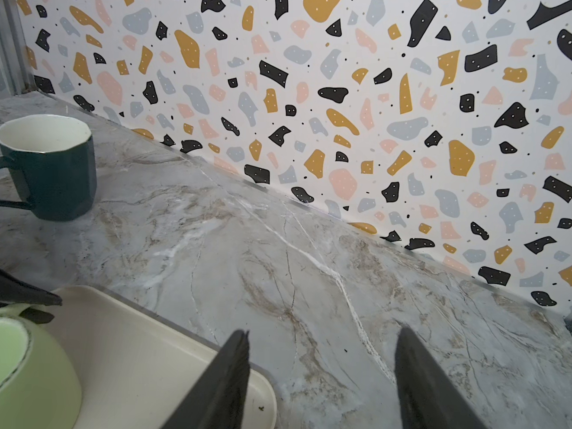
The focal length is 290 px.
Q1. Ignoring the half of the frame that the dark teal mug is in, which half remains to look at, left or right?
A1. Right

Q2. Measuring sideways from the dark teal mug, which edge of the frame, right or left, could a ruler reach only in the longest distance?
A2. Right

